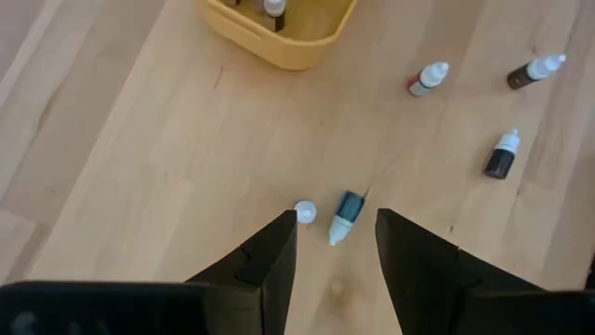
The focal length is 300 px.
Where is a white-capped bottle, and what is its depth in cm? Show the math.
Location: (430, 77)
Endpoints: (410, 92), (447, 64)
Apparent span = √((447 − 410)² + (92 − 64)²) = 46 px
True span ≈ 4.2 cm
Depth = focal length × true span / apparent span = 300 × 4.2 / 46 = 27.4 cm
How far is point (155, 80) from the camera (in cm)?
25.9
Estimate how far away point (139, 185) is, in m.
0.251
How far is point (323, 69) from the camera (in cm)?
27.6
